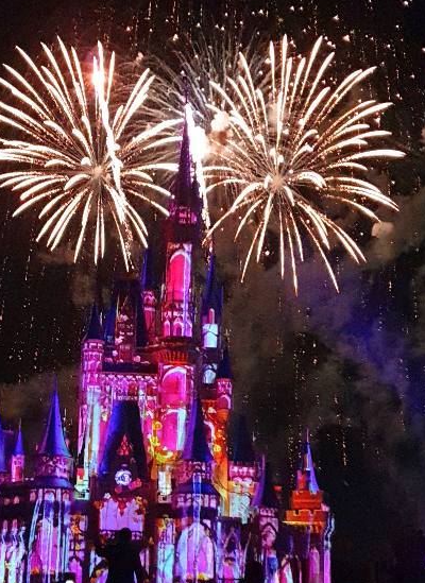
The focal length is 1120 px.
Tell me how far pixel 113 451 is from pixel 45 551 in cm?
792

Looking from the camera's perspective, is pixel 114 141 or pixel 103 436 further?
pixel 103 436

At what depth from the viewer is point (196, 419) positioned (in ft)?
250

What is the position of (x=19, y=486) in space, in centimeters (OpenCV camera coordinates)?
(-1319, 1337, 7582)

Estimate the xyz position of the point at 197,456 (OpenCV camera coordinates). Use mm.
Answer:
(-1025, 10829, 73488)

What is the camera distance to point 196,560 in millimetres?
71461

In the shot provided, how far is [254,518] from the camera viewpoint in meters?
78.5

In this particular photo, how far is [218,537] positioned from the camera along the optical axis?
242 ft

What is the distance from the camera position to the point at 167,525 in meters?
72.2

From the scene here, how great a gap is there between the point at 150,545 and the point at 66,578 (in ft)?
141

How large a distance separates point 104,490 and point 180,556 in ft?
21.8

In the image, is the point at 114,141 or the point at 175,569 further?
the point at 175,569

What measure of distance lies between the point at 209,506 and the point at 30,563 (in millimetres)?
12298

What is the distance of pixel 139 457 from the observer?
246 ft

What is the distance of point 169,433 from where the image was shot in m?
78.4

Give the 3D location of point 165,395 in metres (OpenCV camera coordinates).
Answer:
(-3.35, 7.36, 78.92)

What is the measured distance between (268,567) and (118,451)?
13423mm

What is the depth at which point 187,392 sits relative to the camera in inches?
3100

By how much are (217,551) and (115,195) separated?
105 feet

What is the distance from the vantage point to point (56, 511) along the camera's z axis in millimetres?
72974
